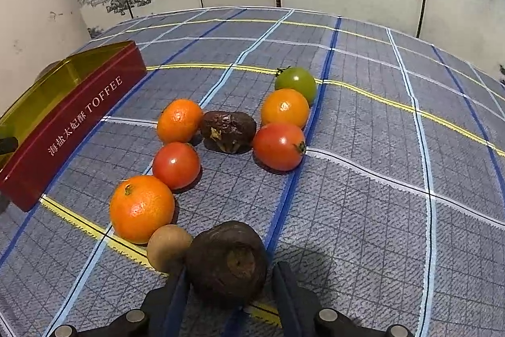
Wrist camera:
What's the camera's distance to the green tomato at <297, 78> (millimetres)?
175mm
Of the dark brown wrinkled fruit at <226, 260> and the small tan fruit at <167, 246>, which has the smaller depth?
The dark brown wrinkled fruit
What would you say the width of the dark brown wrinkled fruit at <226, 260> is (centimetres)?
3.6cm
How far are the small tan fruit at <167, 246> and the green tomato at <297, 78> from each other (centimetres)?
15.8cm
